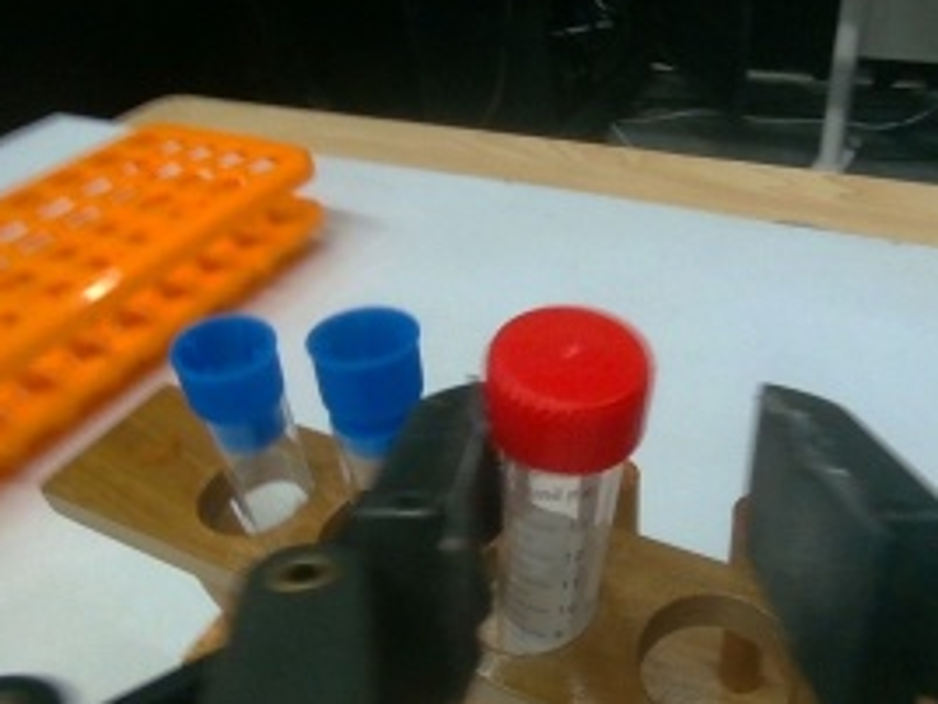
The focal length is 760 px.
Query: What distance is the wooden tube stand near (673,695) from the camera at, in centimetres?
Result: 11.1 cm
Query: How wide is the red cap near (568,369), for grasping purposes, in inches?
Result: 0.6 in
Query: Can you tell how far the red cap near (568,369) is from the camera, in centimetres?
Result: 7.6 cm
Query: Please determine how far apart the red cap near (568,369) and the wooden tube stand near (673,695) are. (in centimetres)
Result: 6.0 cm
